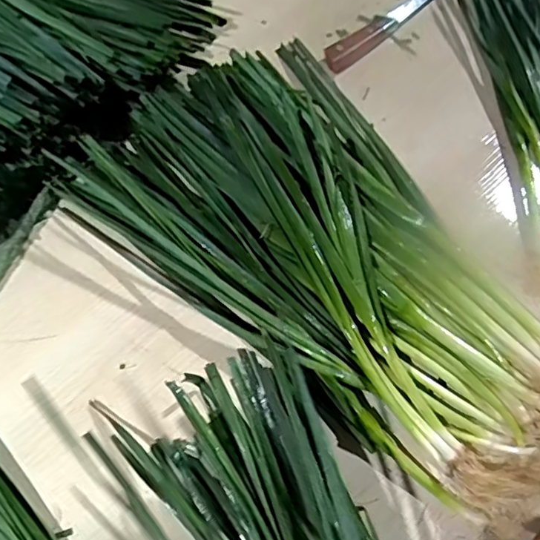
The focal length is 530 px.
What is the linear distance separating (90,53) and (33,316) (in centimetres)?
29.5

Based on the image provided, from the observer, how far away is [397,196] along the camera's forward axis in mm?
606

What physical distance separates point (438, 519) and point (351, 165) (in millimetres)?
397

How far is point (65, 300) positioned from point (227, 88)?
289mm

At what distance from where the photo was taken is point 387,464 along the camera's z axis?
0.498 m

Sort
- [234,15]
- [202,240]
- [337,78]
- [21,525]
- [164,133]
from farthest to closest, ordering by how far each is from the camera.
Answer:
[234,15] → [337,78] → [164,133] → [202,240] → [21,525]

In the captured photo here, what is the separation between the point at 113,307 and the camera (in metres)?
0.597

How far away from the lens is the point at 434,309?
55.4 cm

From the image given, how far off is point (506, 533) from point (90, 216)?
55.3cm

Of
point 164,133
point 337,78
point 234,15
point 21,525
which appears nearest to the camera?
point 21,525

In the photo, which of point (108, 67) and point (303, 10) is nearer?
point (108, 67)

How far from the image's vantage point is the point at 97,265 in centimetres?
61.9

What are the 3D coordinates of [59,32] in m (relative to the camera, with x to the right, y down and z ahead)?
(-0.223, -0.254, 0.676)

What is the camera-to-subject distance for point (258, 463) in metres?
0.403

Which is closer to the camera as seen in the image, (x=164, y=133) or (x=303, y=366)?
(x=303, y=366)

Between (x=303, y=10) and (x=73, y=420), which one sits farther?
(x=303, y=10)

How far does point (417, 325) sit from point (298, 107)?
1.016 feet

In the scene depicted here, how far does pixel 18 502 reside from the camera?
49.4cm

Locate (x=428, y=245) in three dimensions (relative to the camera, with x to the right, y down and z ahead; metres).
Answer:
(0.175, -0.026, 0.577)

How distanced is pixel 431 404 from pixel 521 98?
42.1 cm

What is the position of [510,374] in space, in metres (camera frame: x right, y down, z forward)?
(0.248, 0.106, 0.510)

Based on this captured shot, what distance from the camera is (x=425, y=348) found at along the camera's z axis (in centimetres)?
53.3

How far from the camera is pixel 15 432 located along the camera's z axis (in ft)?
1.760
